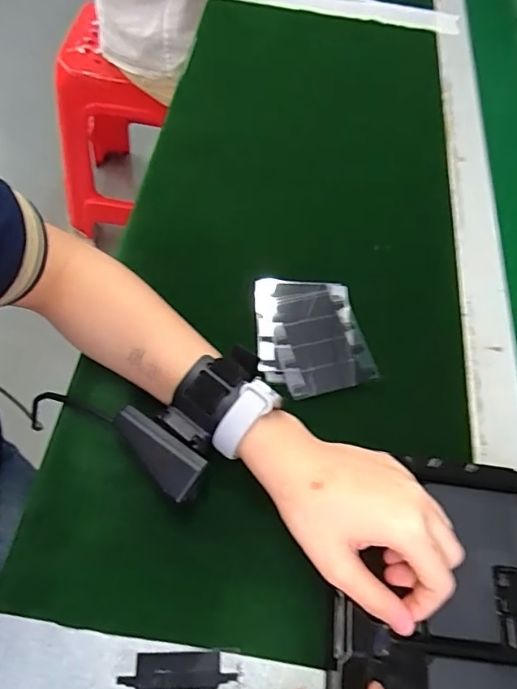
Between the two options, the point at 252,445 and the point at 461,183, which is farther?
the point at 461,183

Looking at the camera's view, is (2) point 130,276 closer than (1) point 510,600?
No

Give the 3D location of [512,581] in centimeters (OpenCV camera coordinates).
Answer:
(15.8, 14.8, 32.1)

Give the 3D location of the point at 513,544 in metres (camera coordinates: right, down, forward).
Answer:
(0.164, 0.129, 0.332)

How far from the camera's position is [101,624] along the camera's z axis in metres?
0.302

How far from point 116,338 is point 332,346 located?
0.170 m

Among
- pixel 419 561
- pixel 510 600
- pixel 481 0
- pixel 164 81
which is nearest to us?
pixel 419 561

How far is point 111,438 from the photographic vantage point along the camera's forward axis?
1.162 feet

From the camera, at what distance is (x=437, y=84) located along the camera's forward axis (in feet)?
2.099

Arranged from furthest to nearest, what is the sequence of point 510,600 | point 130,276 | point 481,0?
1. point 481,0
2. point 130,276
3. point 510,600

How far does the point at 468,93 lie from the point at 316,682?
59.1cm

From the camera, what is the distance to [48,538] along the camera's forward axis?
1.071ft

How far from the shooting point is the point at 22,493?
55.2 cm

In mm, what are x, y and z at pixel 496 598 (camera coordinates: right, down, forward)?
(146, 156, 317)

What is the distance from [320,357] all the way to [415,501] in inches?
5.72

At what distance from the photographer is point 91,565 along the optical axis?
1.040 feet

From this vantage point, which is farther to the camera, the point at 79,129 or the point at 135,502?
the point at 79,129

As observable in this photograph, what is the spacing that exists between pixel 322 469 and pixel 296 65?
23.13 inches

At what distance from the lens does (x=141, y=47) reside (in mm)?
862

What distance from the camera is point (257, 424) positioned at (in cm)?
30.7

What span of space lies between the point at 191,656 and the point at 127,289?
237 millimetres

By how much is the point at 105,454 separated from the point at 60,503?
42 mm

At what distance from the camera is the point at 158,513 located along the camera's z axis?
1.084ft
